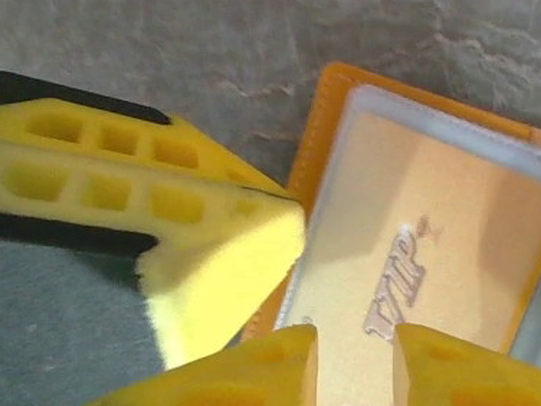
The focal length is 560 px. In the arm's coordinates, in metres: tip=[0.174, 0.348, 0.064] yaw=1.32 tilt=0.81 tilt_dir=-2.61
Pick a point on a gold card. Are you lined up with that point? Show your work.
Gold card: pixel (433, 236)
Spot straight below the gripper: (465, 308)
Offset right in the picture ≈ -0.008 m
Offset up in the picture ≈ 0.015 m
Picture right, in the arm's axes = (cos(yaw), sin(yaw)) = (cos(1.32), sin(1.32)) = (0.248, 0.969)
Picture up, in the arm's axes = (-sin(yaw), cos(yaw)) = (-0.969, 0.248)
Move = offset right · picture right + offset up · picture up = -0.008 · (0.248, 0.969) + 0.015 · (-0.969, 0.248) = (-0.017, -0.004) m
Target = tip + move = (0.174, 0.348) + (-0.017, -0.004) = (0.157, 0.344) m
Length of the move = √((-0.017)² + (-0.004)²) = 0.017 m
Lined up (within 0.02 m)? 0.017 < 0.02, so yes
